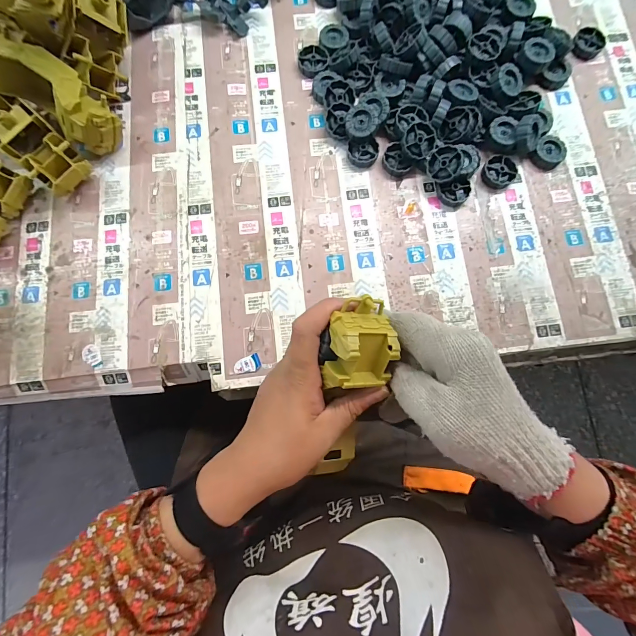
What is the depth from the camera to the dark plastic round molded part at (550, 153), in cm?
40.7
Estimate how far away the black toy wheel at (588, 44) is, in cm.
43.5
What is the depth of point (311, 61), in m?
0.42
